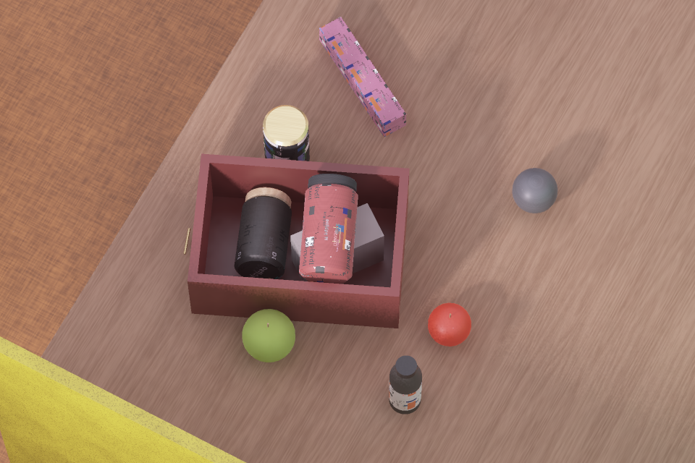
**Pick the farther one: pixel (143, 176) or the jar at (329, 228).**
pixel (143, 176)

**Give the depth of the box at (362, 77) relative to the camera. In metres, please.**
4.62 m

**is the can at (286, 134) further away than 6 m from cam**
no

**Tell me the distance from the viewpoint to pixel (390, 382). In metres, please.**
4.37 m

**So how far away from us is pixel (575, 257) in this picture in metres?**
4.55 m

